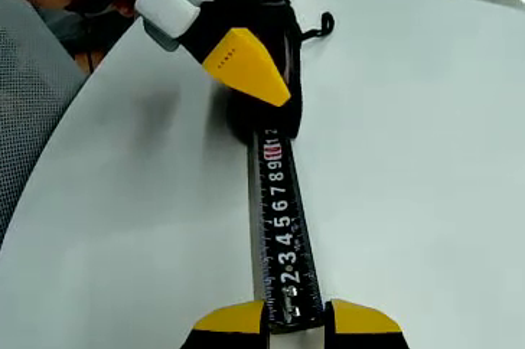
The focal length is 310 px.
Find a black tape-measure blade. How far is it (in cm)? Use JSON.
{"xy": [289, 274], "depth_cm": 12.0}
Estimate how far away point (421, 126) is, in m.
0.224
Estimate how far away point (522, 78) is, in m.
0.296
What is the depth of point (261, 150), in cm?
18.2
